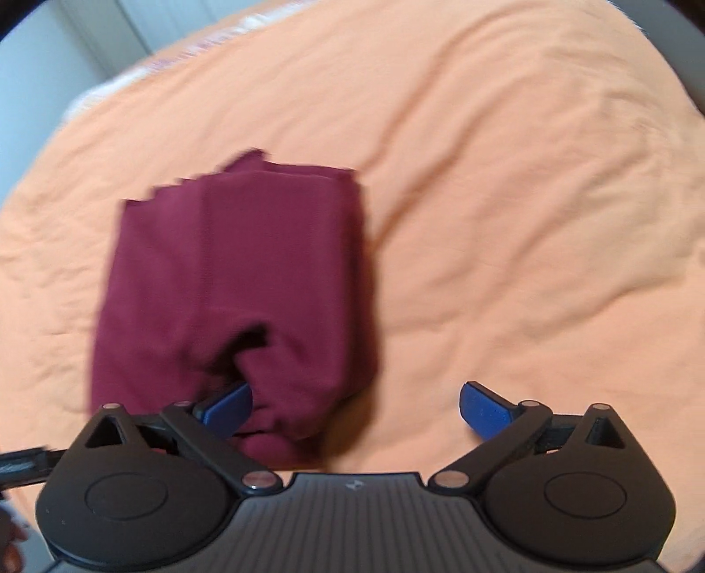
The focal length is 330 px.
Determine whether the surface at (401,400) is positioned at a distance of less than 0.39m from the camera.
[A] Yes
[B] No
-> [A]
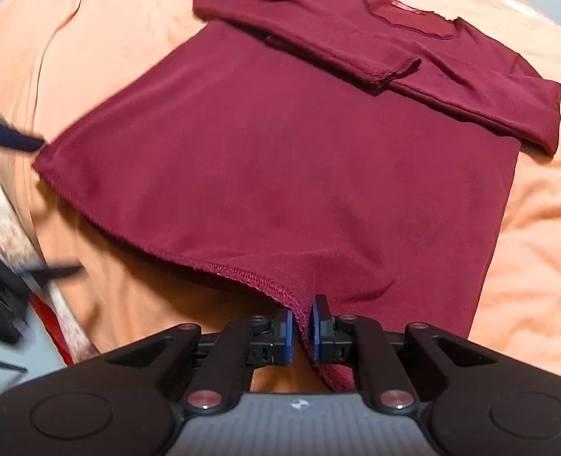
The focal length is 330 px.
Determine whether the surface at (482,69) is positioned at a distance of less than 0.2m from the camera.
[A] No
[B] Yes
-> [A]
